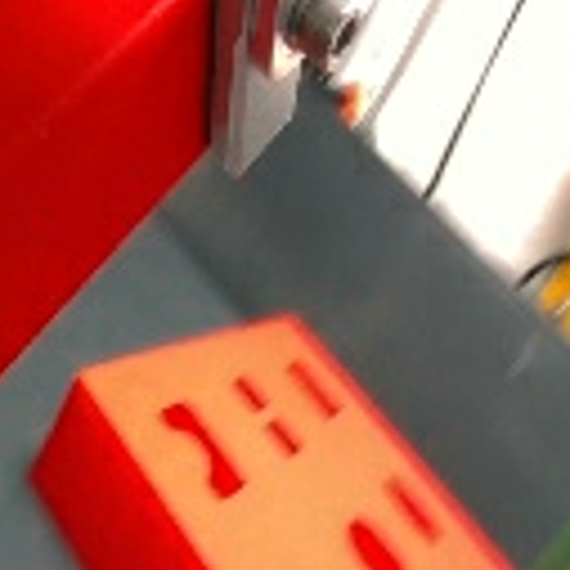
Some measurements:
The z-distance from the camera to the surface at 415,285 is 0.55 m.
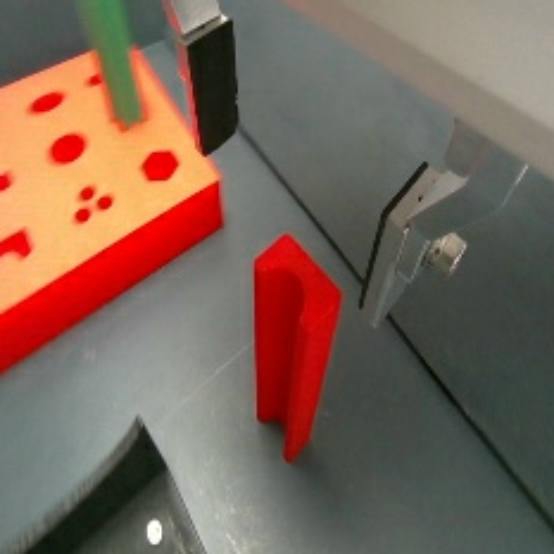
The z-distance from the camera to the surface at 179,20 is 0.12 m.
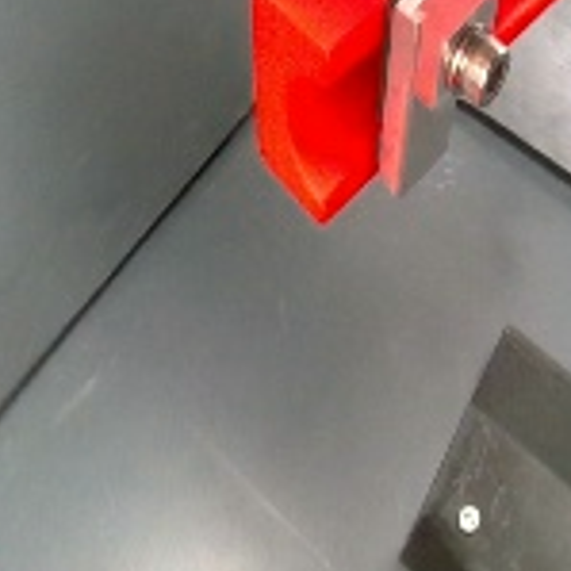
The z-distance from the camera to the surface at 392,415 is 0.34 m.
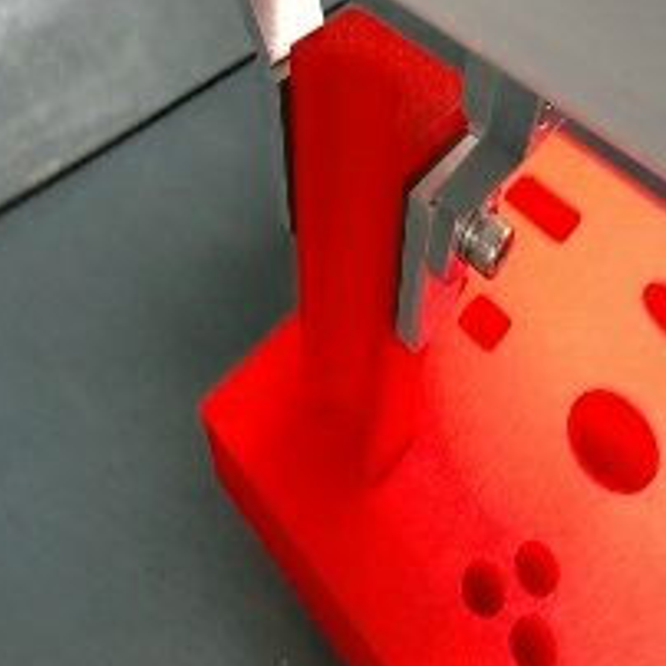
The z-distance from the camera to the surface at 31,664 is 0.20 m.
